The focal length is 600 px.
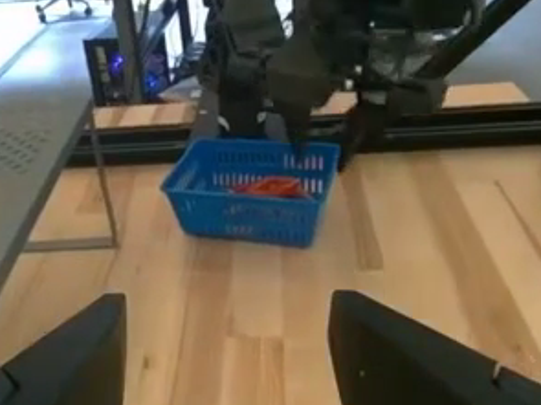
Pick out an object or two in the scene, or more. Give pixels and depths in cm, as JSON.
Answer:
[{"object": "blue basket", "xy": [255, 193], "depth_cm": 58.6}]

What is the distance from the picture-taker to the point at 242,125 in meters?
0.692

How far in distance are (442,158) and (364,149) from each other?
85mm

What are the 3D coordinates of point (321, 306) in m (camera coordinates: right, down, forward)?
(0.039, 0.084, 0.488)

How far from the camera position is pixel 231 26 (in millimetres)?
612

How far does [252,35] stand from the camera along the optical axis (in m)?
0.617

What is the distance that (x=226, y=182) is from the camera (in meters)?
0.645

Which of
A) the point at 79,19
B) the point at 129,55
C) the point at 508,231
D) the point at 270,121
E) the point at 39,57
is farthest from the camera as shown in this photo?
the point at 79,19

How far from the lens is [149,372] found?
0.428 m

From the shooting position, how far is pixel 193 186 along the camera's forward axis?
615 mm

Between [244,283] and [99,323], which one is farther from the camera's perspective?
[244,283]

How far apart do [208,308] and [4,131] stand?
21.7 centimetres

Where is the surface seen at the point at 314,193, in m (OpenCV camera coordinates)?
(0.041, -0.009, 0.612)

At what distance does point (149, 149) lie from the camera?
0.719m

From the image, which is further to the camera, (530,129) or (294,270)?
(530,129)

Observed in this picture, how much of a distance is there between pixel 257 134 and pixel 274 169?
0.076m

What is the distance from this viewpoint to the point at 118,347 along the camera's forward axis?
0.090m

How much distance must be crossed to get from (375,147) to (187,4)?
8.377 feet
